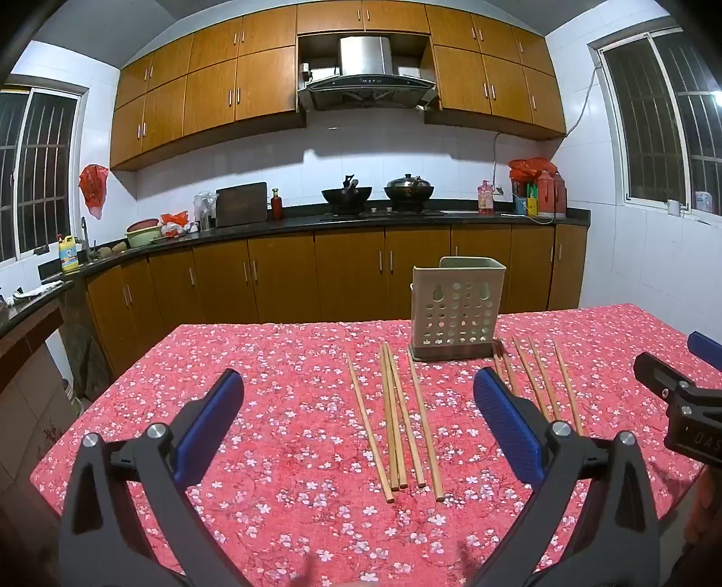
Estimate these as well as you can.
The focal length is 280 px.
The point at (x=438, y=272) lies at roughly 0.354 meters from the camera.
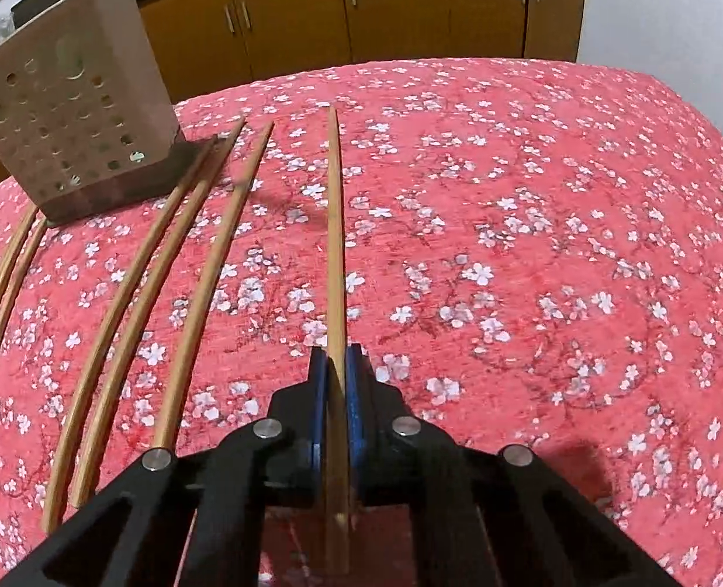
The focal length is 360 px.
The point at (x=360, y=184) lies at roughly 0.190 meters from the camera.
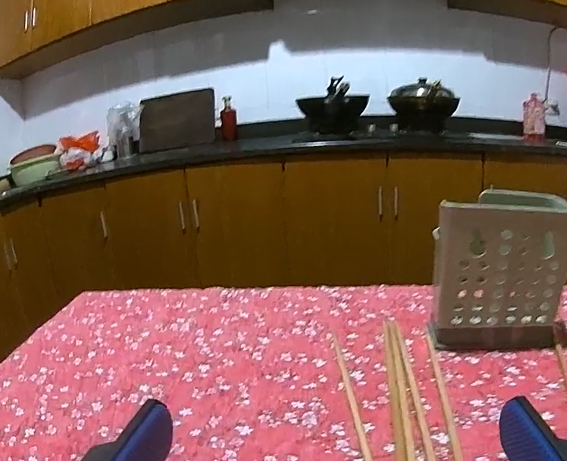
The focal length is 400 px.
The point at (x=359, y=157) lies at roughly 1.418 meters from the camera.
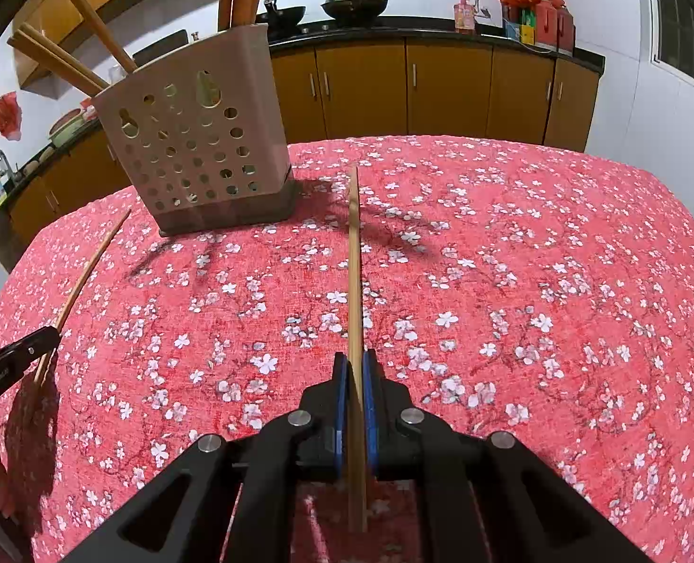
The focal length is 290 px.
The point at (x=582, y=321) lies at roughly 0.127 meters from the camera.
